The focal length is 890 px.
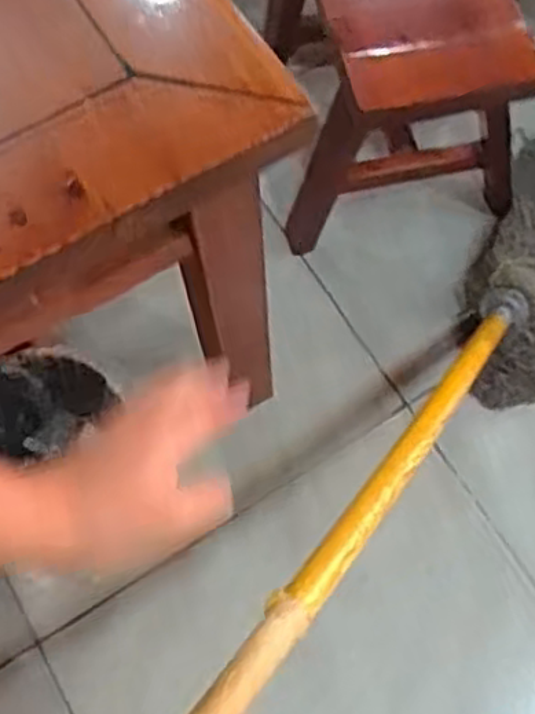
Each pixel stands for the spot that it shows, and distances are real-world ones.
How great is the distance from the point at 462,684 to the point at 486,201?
2.317ft

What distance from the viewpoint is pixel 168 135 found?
0.638m

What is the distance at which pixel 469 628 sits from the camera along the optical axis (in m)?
1.244

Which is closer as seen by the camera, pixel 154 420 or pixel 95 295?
pixel 154 420

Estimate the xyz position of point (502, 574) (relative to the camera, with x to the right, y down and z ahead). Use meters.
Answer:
(0.326, 0.297, 1.245)

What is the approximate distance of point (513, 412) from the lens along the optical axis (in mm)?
1375

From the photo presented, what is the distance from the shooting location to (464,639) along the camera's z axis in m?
1.243

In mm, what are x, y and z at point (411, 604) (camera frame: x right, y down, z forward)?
(203, 341, 1267)

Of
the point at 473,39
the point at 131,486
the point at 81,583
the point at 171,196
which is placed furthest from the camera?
the point at 81,583

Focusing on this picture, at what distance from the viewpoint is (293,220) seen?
1.361 meters

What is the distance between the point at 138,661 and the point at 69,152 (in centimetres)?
81.2

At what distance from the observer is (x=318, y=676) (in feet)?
4.134

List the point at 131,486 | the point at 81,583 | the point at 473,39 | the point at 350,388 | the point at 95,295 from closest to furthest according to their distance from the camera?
the point at 131,486, the point at 95,295, the point at 473,39, the point at 81,583, the point at 350,388

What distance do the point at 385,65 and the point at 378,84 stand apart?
0.027m

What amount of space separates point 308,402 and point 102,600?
1.333ft

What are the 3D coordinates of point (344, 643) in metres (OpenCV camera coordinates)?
(0.108, 0.391, 1.269)

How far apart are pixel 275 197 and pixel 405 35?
378 mm

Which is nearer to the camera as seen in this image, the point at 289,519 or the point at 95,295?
the point at 95,295

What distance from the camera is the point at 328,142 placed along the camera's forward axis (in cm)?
122.6

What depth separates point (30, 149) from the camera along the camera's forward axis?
62.9 centimetres

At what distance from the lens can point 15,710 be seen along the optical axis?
4.026 feet

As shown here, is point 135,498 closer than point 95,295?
Yes

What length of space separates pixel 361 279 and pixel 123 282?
699 mm
